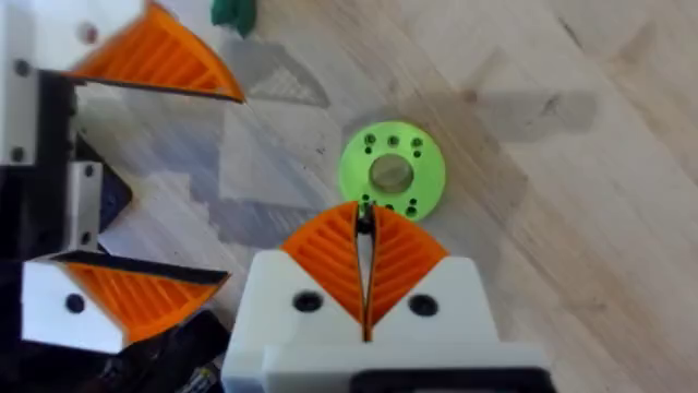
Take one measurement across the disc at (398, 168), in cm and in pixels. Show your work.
Actual size ≈ 8.8 cm
Opposite edges: (342, 155), (445, 180)
Size in pixels = √((445 − 342)² + (180 − 155)²) = 106 px
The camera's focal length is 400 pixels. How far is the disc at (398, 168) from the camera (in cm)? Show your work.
Depth = focal length × actual size / size in pixels = 400 × 8.8 / 106 = 33.2 cm
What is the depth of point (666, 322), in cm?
34.5
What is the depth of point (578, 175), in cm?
33.0
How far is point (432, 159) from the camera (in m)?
0.325
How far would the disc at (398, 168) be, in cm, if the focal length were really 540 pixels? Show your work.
Depth = focal length × actual size / size in pixels = 540 × 8.8 / 106 = 44.8 cm
